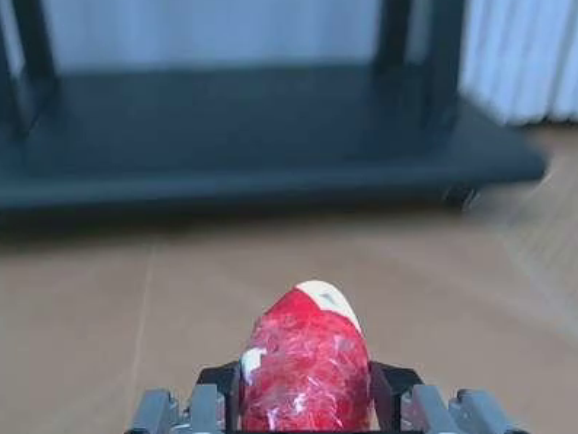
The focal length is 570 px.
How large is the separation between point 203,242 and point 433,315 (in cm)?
25.2

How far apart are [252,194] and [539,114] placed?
1.874ft

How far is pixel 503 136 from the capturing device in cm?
65.6

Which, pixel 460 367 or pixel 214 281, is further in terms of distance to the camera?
pixel 214 281

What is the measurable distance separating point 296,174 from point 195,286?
153 millimetres

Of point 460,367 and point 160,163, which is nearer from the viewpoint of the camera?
point 460,367

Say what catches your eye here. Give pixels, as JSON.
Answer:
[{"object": "red wrapper", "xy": [305, 369]}]

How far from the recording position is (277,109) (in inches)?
28.28

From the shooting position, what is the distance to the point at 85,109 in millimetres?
714

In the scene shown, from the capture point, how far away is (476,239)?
63.0cm

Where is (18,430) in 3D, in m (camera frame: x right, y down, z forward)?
(-0.197, 0.156, 0.401)

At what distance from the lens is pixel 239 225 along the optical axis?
0.65m

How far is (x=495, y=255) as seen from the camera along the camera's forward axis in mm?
605

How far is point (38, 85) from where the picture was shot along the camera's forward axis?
78.7 cm

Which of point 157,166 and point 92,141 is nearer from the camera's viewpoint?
point 157,166

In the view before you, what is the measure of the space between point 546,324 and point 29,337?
1.510 ft

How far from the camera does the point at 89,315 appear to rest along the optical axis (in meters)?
0.51

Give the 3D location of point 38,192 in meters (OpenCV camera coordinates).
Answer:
(-0.245, -0.023, 0.554)
